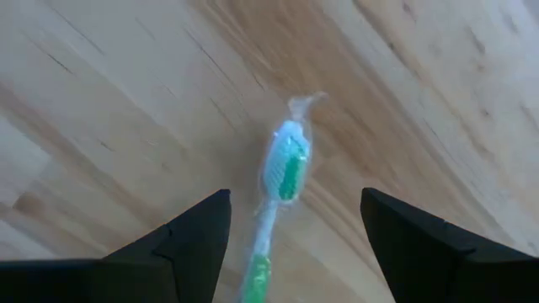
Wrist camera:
1. What is the lateral distance, with direction, from the gripper tips to the green-bristled toothbrush? Tell me briefly.
About 0.6 cm to the left.
2. In the end effector frame, what up/down move lines me up with the green-bristled toothbrush? Tell me briefly.
1.4 cm up relative to the gripper axis.
